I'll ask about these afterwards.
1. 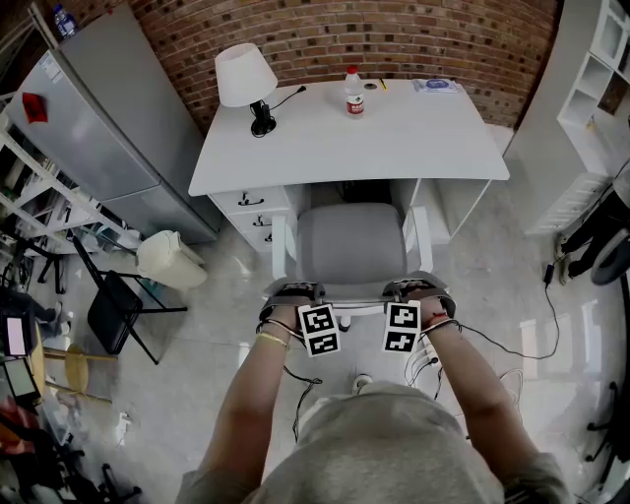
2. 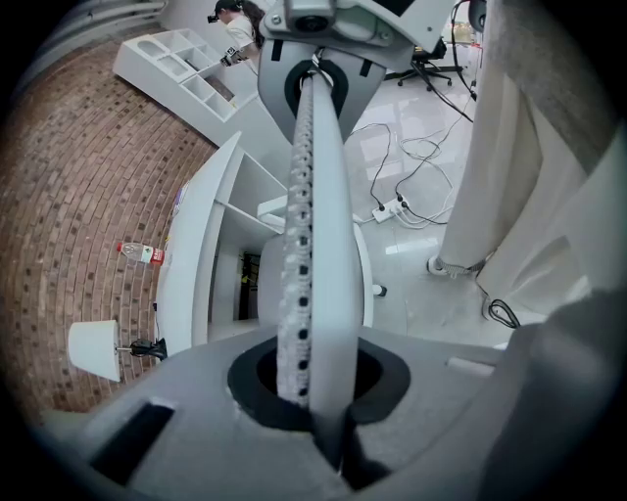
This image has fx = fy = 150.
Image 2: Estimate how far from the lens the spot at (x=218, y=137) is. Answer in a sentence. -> That's 100.8 cm.
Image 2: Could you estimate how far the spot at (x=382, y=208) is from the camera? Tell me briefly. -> 85.0 cm from the camera.
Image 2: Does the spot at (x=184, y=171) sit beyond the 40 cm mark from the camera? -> yep
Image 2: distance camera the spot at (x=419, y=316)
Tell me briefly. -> Close to 62.2 cm.
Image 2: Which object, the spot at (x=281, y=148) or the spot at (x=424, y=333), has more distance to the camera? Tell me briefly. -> the spot at (x=281, y=148)
